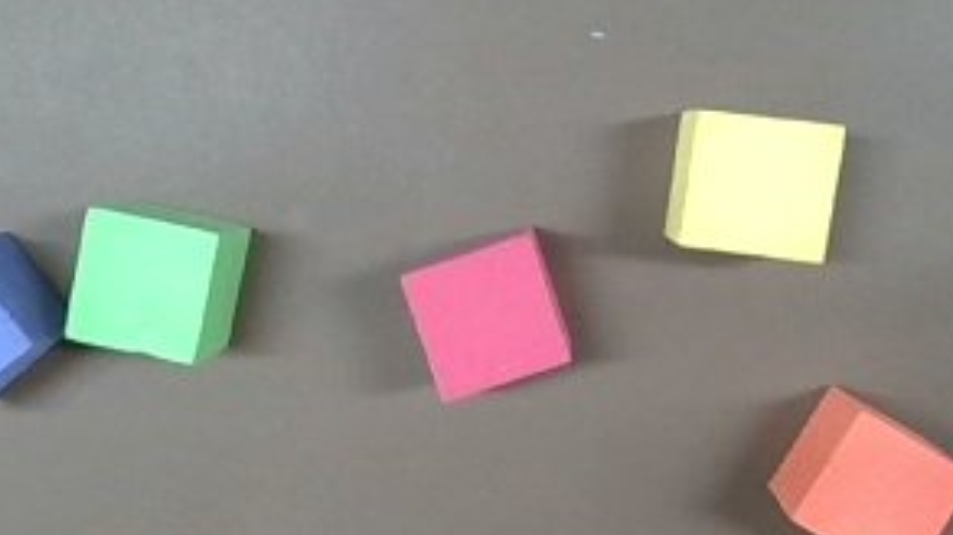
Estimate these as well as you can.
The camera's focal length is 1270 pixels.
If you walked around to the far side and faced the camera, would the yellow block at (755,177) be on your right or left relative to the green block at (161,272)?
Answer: left
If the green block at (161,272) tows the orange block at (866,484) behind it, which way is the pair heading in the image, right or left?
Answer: left
